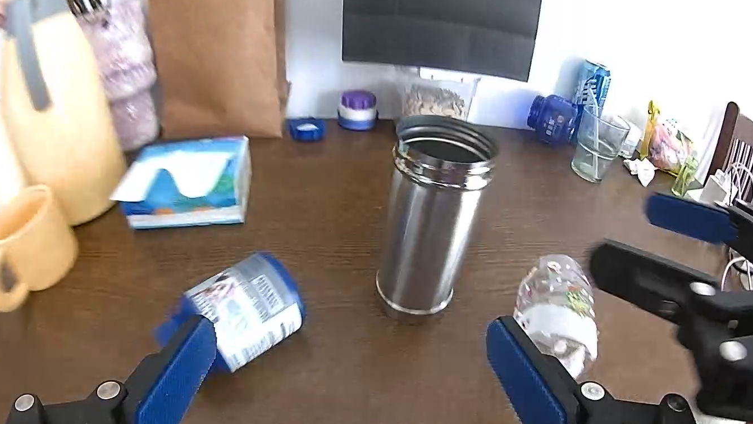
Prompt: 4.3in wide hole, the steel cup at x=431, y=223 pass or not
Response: Yes

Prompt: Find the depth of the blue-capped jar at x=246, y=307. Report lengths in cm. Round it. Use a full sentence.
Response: The z-distance from the camera to the blue-capped jar at x=246, y=307 is 21cm.

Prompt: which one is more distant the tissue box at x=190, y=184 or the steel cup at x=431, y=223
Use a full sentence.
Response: Between the steel cup at x=431, y=223 and the tissue box at x=190, y=184, the one that lies farther from the camera is the tissue box.

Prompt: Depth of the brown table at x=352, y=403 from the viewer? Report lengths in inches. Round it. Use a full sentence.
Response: The z-distance from the camera to the brown table at x=352, y=403 is 8in.

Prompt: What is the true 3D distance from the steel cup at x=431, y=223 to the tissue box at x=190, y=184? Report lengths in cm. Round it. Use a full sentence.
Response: The direct distance between the steel cup at x=431, y=223 and the tissue box at x=190, y=184 works out to 21cm.

